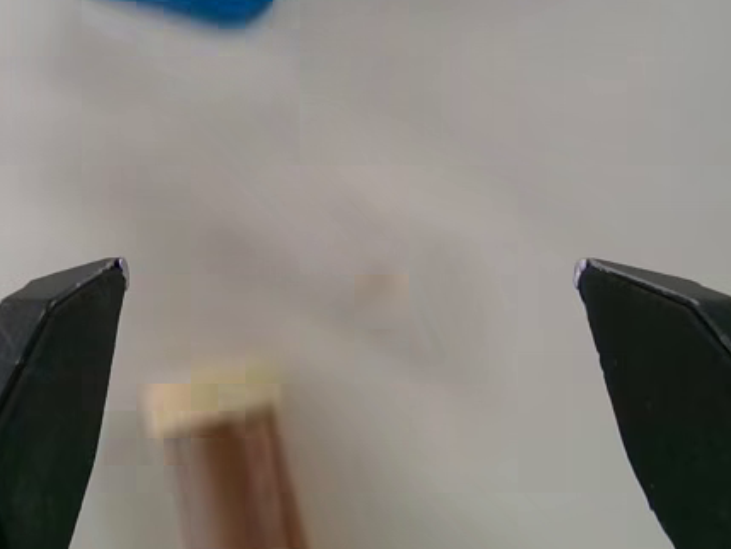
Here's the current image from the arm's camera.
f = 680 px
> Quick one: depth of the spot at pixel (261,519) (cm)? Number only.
15.9
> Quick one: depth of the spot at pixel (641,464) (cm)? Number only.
9.3
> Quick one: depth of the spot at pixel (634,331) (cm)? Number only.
9.4
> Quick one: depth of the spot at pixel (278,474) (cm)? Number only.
16.6
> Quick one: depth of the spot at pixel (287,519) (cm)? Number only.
16.4
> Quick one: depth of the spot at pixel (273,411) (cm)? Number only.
17.3
